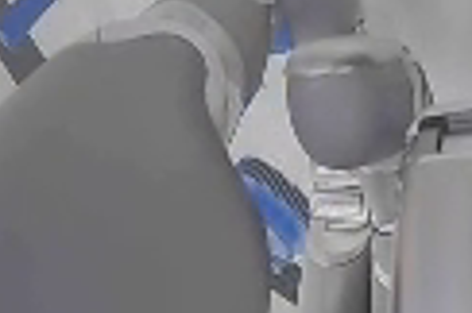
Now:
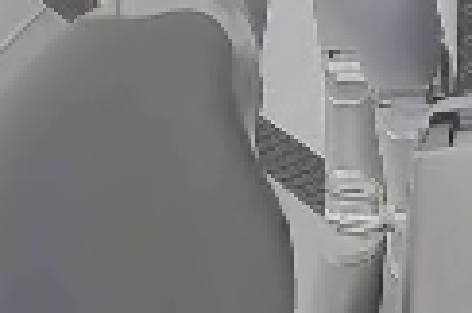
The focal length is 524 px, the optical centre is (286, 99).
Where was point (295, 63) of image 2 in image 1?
hidden
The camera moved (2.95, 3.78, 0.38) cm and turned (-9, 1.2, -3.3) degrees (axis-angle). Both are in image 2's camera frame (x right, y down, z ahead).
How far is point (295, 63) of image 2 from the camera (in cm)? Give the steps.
Same point in image 1: hidden, so can't triangulate
Depth ≈ 26.4 cm
